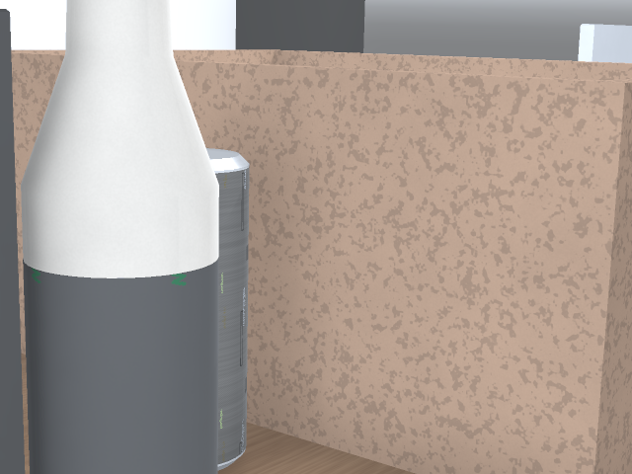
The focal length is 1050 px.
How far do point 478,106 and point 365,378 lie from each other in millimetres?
131

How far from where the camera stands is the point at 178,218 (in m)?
0.303

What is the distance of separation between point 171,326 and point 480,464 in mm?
178

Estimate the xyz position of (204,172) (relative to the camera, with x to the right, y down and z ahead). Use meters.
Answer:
(-0.033, -0.019, 0.314)

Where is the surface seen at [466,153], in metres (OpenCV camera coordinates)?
(0.059, -0.033, 0.413)

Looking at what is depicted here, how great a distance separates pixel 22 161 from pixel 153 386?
30.4 centimetres

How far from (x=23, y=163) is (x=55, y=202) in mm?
294

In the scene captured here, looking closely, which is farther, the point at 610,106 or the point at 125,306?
the point at 610,106

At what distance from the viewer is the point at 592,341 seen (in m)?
0.393

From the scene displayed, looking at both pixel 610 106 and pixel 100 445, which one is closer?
pixel 100 445

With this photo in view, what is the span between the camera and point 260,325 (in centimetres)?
49.0

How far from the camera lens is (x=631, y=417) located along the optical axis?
42.8cm

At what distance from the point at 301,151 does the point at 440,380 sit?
0.382ft

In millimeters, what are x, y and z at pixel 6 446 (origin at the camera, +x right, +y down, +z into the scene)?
(-91, 62, 308)

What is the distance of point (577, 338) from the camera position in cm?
39.7

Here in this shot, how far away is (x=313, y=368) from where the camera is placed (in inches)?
18.71

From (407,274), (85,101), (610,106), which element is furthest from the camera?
(407,274)

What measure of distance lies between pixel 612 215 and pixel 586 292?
31 mm

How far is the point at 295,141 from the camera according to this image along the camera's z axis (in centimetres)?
46.3

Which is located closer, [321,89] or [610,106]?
[610,106]

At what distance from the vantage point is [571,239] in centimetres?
39.2

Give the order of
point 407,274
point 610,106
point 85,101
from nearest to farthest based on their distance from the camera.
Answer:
point 85,101, point 610,106, point 407,274

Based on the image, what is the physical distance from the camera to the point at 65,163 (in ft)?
0.977
